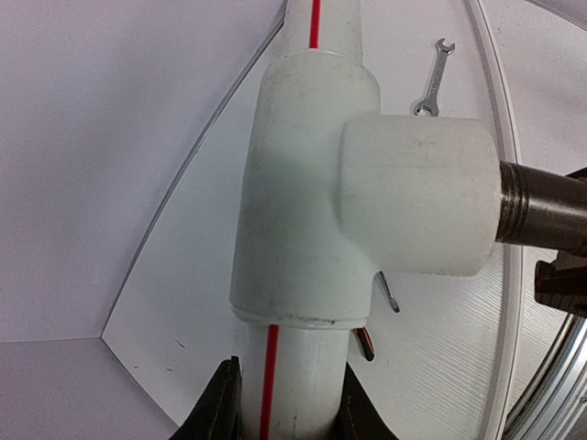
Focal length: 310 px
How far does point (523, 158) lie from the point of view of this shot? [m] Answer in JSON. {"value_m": 0.378}
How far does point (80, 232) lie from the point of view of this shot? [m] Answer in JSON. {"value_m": 0.470}
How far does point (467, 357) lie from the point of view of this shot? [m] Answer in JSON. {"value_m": 0.356}
